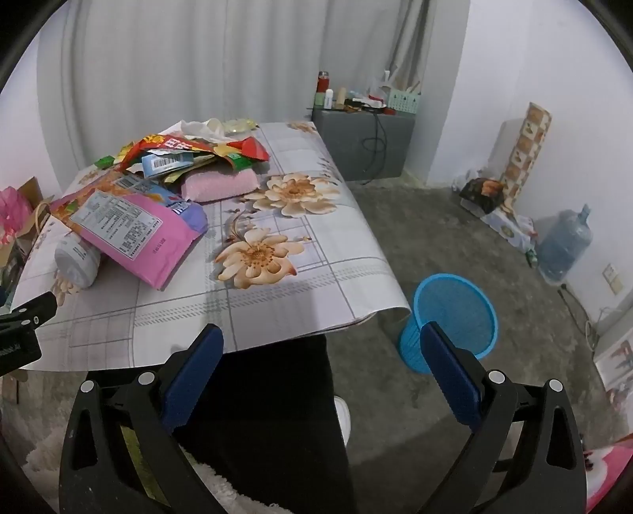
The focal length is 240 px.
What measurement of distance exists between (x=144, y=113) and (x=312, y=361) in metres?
1.27

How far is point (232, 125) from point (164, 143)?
0.985 ft

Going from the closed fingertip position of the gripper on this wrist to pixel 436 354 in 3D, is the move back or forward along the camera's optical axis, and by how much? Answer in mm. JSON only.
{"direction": "back", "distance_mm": 42}

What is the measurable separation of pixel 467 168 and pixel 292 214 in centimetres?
159.3

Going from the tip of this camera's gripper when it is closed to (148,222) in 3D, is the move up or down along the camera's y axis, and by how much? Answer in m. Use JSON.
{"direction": "up", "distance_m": 0.076}

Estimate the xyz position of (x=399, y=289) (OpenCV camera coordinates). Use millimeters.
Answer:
(80, 30, 243)

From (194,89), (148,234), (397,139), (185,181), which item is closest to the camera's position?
(148,234)

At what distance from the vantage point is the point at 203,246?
0.24 m

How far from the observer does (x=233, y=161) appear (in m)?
0.27

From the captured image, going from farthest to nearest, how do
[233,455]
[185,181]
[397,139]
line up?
[397,139]
[185,181]
[233,455]

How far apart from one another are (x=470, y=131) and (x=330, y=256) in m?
1.50

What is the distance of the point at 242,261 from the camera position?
236 millimetres

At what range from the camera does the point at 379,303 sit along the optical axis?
0.21 meters

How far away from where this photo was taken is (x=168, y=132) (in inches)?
9.86

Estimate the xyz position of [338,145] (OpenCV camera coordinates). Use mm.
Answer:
(79, -574, 1118)

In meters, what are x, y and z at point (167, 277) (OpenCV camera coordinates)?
(-0.158, 0.017, 0.211)

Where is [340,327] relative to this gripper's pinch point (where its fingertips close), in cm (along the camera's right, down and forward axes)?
(1.4, 2.2, 7.6)

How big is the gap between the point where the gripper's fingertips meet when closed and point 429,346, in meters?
0.06

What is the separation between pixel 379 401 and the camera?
572mm

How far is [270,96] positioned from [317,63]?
280mm

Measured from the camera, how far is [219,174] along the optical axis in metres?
0.29

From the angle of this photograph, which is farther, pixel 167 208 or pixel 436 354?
pixel 167 208

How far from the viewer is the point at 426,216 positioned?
1.16m

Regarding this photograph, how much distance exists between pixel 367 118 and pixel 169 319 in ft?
3.95

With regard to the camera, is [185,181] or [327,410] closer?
[327,410]

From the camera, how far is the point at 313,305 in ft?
0.68

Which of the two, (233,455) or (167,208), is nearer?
(233,455)
